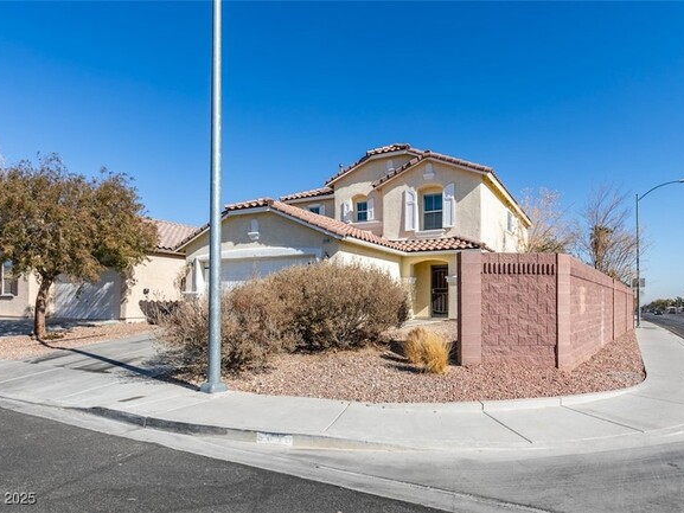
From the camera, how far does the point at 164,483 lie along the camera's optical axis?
4.83m

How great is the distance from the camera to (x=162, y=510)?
427 centimetres

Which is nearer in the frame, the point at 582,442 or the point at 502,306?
the point at 582,442

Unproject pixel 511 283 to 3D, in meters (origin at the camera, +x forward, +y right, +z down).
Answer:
(10.35, 3.58, 0.57)

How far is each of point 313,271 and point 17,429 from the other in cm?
649

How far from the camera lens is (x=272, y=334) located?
9973mm

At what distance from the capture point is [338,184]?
83.4 feet

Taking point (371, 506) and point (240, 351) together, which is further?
point (240, 351)

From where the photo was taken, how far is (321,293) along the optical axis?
11193 mm

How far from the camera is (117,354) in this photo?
12912 millimetres

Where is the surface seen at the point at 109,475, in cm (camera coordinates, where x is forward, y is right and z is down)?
(506, -235, 222)

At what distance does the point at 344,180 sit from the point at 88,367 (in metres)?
16.4

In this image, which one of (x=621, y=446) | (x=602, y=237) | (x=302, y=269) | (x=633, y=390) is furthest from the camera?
(x=602, y=237)

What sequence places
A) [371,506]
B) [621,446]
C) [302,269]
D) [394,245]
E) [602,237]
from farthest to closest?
[602,237], [394,245], [302,269], [621,446], [371,506]

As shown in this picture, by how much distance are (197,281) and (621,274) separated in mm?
31425

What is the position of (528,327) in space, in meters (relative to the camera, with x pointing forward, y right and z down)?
(10.19, 3.88, 1.48)

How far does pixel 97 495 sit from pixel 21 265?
40.1 feet

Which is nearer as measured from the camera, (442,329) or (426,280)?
(442,329)

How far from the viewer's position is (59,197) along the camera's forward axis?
48.9ft

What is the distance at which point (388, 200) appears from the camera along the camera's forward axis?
2300 cm

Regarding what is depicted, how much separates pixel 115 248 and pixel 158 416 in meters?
9.99

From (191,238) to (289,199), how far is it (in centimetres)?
844

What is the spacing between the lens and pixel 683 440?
6.54 metres
